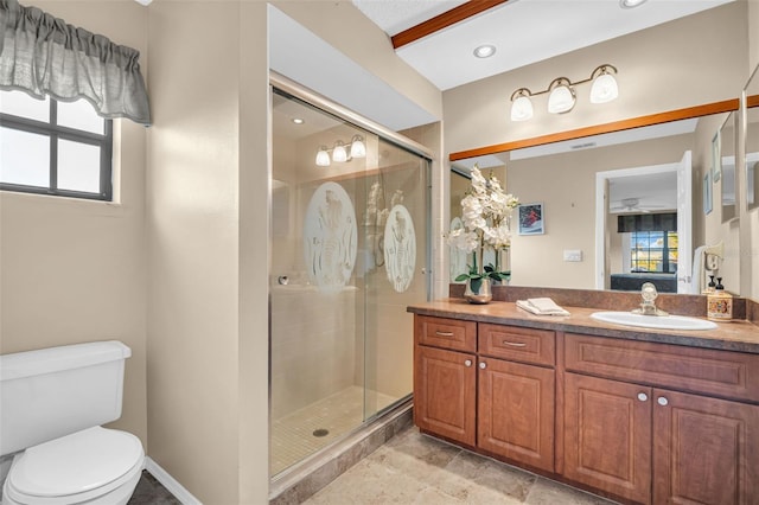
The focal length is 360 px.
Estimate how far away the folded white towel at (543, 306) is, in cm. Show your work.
Edge pixels: (519, 308), (567, 310)
Physical size: about 26.7 cm
Size in the image = sqrt((567 - 519)^2 + (310 - 308)^2) = 48 px
Depth = focal length * physical size / size in the image = 360 * 26.7 / 48 = 200.2 cm
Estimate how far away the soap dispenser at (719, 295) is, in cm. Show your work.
Edge pixels: (720, 276), (719, 321)
Physical size: about 22.1 cm
Size in the image = sqrt((720 - 719)^2 + (321 - 276)^2) = 45 px
Depth = focal length * physical size / size in the image = 360 * 22.1 / 45 = 176.8 cm
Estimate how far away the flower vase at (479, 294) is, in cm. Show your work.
Edge pixels: (463, 294), (492, 294)
Physical size: about 19.0 cm
Size in the image = 492 - 463 = 29 px
Depth = focal length * physical size / size in the image = 360 * 19.0 / 29 = 235.9 cm
